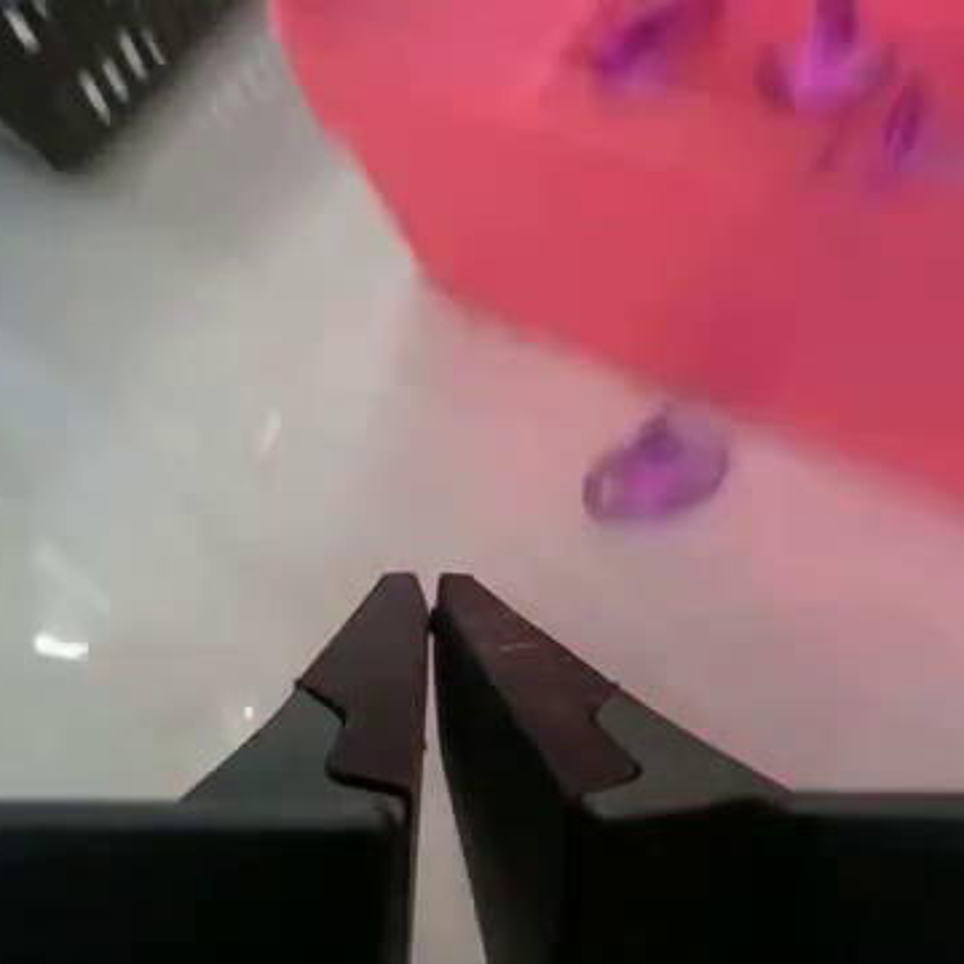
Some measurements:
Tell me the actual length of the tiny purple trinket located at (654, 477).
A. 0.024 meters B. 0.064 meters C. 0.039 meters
A
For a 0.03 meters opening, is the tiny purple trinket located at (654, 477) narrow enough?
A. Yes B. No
A
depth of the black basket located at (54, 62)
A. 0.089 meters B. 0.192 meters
B
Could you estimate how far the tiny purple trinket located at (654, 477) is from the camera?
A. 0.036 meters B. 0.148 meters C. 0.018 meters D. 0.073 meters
B
